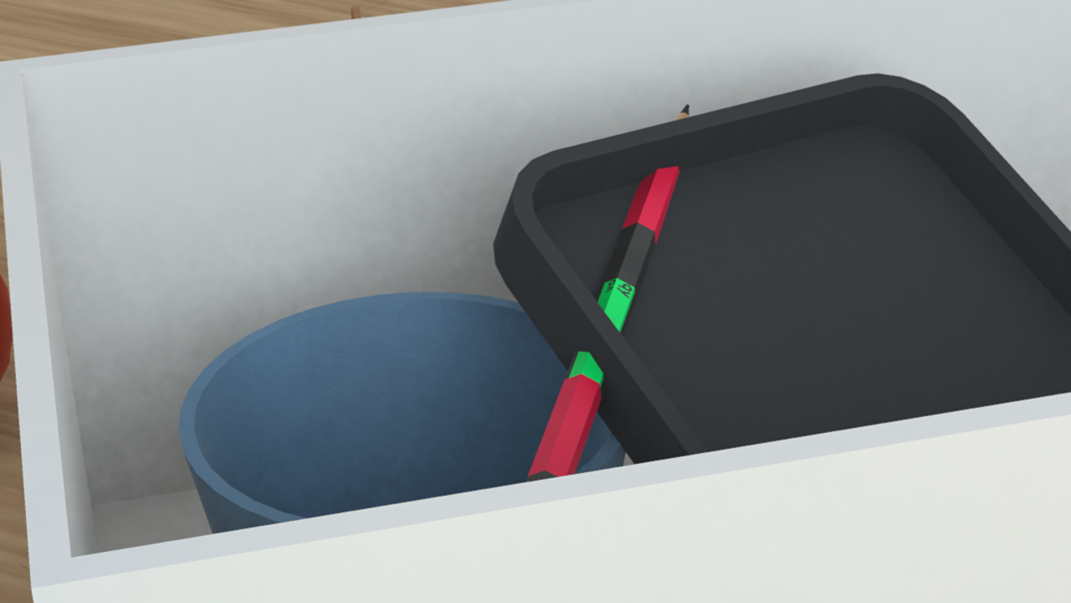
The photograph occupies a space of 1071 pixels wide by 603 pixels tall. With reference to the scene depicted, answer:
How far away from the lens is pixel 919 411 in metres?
0.44

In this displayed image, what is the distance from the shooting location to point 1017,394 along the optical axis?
0.45 m

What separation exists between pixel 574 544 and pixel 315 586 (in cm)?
4.0

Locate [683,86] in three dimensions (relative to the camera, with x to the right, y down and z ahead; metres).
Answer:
(0.035, -0.052, 0.519)

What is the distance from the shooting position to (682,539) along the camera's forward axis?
33.6 cm

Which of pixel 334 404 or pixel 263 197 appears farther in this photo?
pixel 263 197

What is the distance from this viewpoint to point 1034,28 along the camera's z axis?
0.54m

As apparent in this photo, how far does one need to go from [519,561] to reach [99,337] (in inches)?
8.32

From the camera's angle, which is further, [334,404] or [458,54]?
[458,54]

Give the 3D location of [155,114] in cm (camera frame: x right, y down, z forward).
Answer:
(-8.6, -4.2, 48.9)

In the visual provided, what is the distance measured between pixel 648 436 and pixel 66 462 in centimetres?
10.7

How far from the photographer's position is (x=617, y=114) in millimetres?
518

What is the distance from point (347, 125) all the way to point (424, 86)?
0.02 m

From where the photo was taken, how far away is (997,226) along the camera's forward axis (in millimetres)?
480

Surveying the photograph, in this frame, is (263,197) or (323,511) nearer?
(323,511)

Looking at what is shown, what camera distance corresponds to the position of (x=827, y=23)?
20.48 inches

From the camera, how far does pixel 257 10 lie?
0.83m

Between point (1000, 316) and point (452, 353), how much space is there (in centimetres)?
11.8

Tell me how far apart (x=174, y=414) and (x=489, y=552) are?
0.709ft

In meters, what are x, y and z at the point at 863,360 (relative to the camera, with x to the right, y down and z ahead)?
(0.067, 0.012, 0.442)

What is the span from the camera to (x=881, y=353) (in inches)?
17.51
